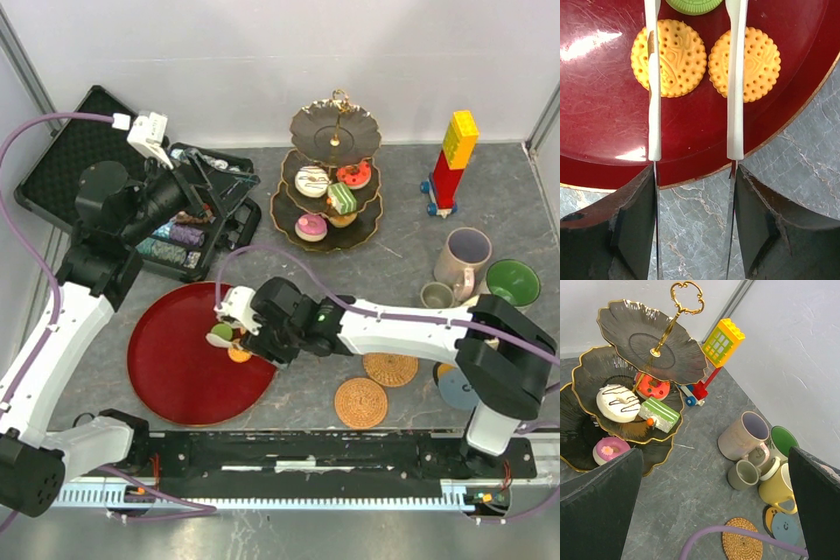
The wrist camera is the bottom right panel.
**Question:** How far must I translate sideways so my jaws align with the striped white donut at pixel x=617, y=402? Give it in cm. Digits only. Positive means right.
**Answer:** -15.3

**Question:** How far does the hand need to go straight ahead to be even with the red donut at pixel x=653, y=388? Give it in cm. Digits only.
**Answer:** 26.4

**Question:** How close are the fingertips to the pink cake at pixel x=608, y=450, distance-wise? Give it in cm. Digits only.
**Answer:** 36.7

**Question:** Compute the distance along the gripper's forward axis from the finger tips to the striped white donut at pixel x=617, y=402. Give it in cm. Digits only.
**Answer:** 19.2

**Question:** Left of the end effector or right of it, where's the three-tier stand at pixel x=635, y=338?
**Answer:** left

**Question:** I need to line up with the green cake slice at pixel x=661, y=413. How far sideways? Give it in cm. Digits only. Positive means right.
**Answer:** -9.5

